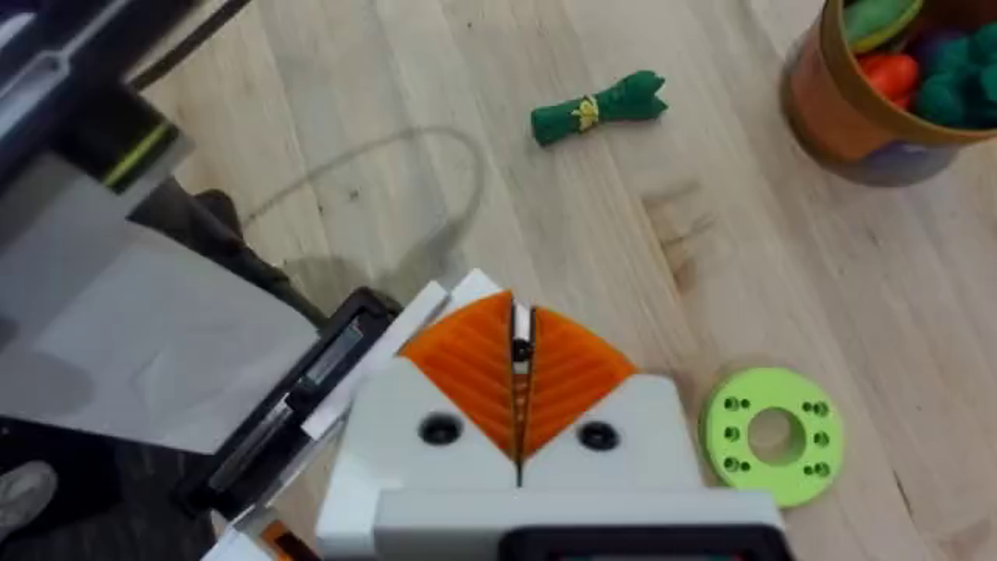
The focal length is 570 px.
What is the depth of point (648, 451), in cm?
11.3
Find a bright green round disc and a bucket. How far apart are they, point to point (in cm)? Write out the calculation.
Bright green round disc: at (798, 474), depth ≈ 36.7 cm
Bucket: at (863, 137), depth ≈ 36.3 cm
Gap in the image plane ≈ 22.0 cm
Depth gap = 36.7 - 36.3 = 0.4 cm
Distance = √(gap in the image plane² + depth gap²) = √(22.0² + 0.4²) = 22.0 cm
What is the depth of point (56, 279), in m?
0.135
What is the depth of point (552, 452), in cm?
11.3
